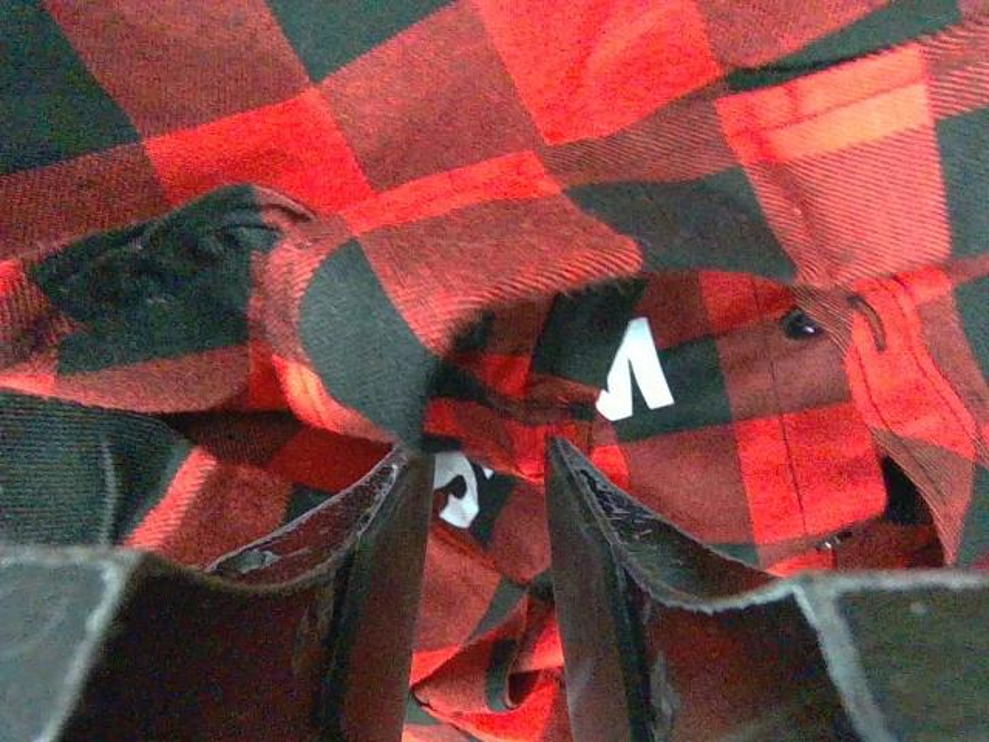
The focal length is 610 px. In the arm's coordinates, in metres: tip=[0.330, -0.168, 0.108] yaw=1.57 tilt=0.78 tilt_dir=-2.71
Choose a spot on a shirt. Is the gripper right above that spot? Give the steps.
Shirt: at (671, 235)
Going straight down, the gripper lands at: (513, 440)
Offset right in the picture ≈ 0.043 m
Offset up in the picture ≈ 0.050 m
Picture right, in the arm's axes = (cos(yaw), sin(yaw)) = (cos(1.57), sin(1.57)) = (0.001, 1.000)
Picture up, in the arm's axes = (-sin(yaw), cos(yaw)) = (-1.000, 0.001)
Move = offset right * picture right + offset up * picture up = 0.043 * (0.001, 1.000) + 0.050 * (-1.000, 0.001) = (-0.050, 0.043) m
Target = tip + move = (0.330, -0.168) + (-0.050, 0.043) = (0.280, -0.125) m
Distance to move = sqrt((-0.050)^2 + 0.043^2) = 0.066 m
Lined up (within 0.02 m)? 0.066 >= 0.02, so no
